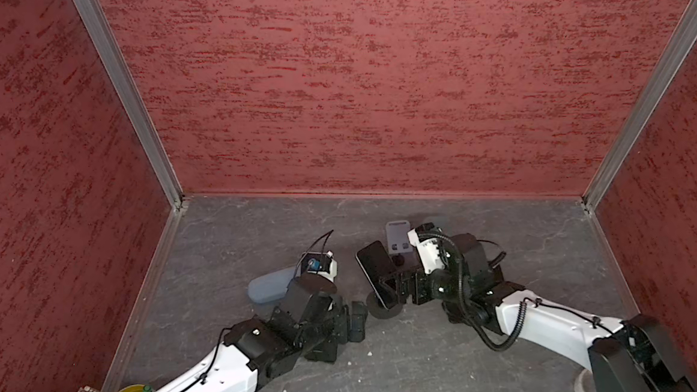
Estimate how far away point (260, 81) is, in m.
0.987
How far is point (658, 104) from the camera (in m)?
0.998
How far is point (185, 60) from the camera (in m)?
0.950
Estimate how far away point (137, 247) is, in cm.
108.2
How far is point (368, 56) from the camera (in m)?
0.931
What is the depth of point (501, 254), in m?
0.748
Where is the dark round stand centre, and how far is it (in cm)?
(374, 305), 97.8 cm
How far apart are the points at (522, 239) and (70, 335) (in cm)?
104.6
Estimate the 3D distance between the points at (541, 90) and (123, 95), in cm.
96.0
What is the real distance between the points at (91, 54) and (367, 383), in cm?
88.4
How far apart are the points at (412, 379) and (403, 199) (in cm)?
52.3
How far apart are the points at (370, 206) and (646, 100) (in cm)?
70.8
